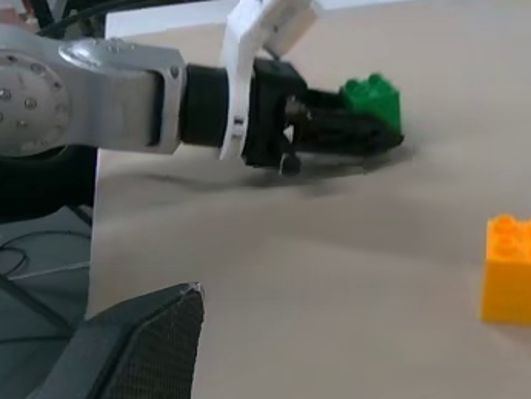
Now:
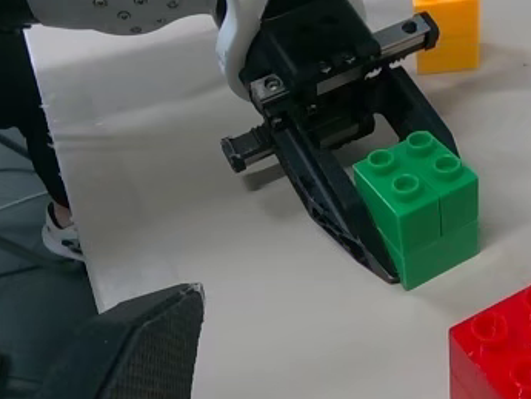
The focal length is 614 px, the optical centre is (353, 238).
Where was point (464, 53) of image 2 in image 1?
out of view
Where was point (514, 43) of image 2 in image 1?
out of view
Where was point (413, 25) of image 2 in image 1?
moved
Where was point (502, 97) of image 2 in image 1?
out of view
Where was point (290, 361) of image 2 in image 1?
out of view
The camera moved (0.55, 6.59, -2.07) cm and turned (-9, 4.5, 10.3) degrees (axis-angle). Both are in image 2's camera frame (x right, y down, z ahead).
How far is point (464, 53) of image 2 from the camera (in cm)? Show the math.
Same point in image 1: out of view, so can't triangulate
Depth: about 29.4 cm
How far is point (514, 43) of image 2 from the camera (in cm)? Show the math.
Same point in image 1: out of view, so can't triangulate
Depth: about 31.2 cm
